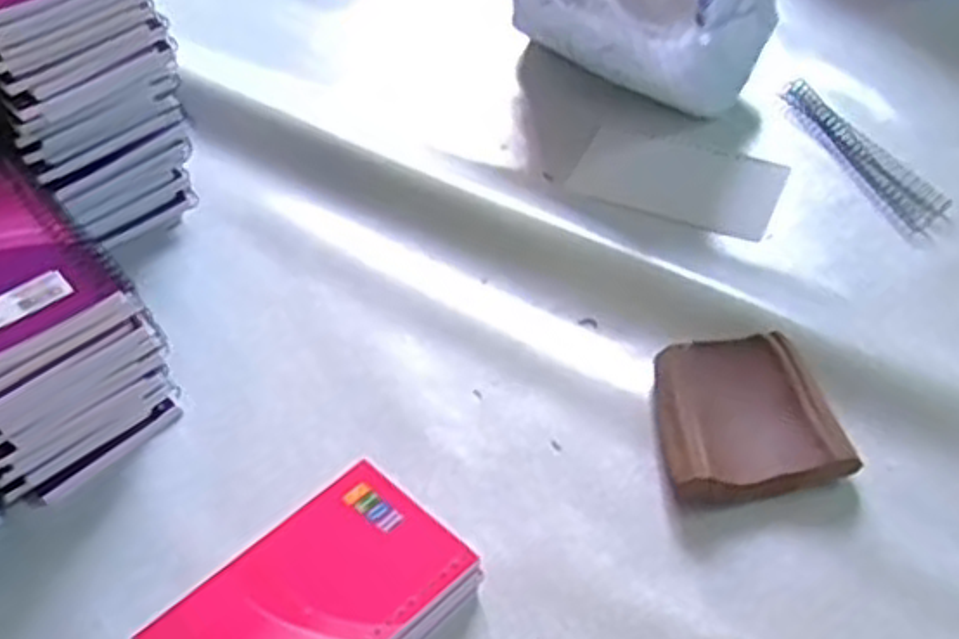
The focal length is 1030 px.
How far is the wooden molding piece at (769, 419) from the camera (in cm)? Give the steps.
Endpoints: (662, 465), (846, 432)
Physical size ≈ 9.3 cm
Apparent size = sqrt((846 - 662)^2 + (465 - 432)^2) = 187 px
Distance = focal length * physical size / apparent size = 1030 * 9.3 / 187 = 51.2 cm
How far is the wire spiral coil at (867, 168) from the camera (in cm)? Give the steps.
Endpoints: (780, 95), (940, 226)
Physical size ≈ 13.3 cm
Apparent size = sqrt((940 - 780)^2 + (226 - 95)^2) = 207 px
Distance = focal length * physical size / apparent size = 1030 * 13.3 / 207 = 66.2 cm
